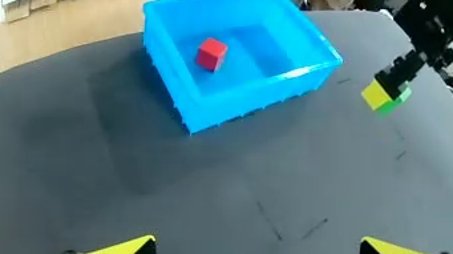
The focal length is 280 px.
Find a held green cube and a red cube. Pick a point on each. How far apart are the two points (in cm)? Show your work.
Held green cube: pixel (384, 107), depth ≈ 24.2 cm
Red cube: pixel (211, 53), depth ≈ 33.9 cm
Difference across the image ≈ 19.3 cm
Depth difference = 33.9 - 24.2 = 9.7 cm
Straight-line distance = sqrt(difference across the image^2 + depth difference^2) = sqrt(19.3^2 + 9.7^2) = 21.6 cm
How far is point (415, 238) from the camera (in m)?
0.348
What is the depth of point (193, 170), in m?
0.293
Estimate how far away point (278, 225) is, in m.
0.294
